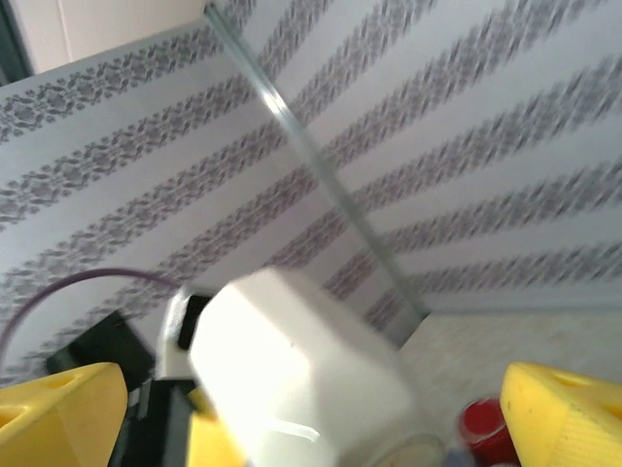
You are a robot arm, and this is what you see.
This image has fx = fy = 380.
Prompt: What is the true 3D distance from the point at (476, 191) to the point at (165, 113)?
Response: 0.669 m

Prompt: is the point at (165, 113) more distant from the lens than the point at (539, 260)
Return a boolean.
Response: true

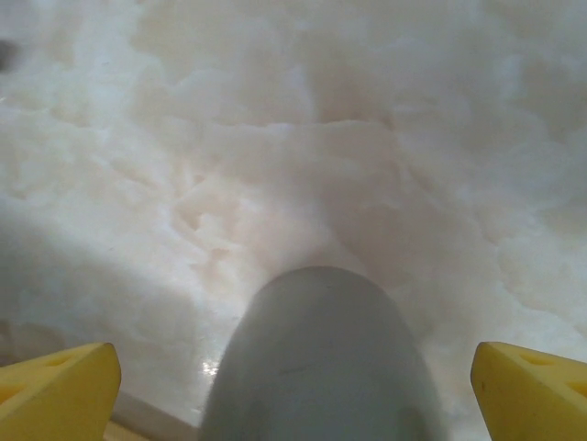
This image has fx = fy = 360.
Prompt: What is the true 3D distance from the point at (269, 347) to the point at (370, 52)?
Response: 0.133 m

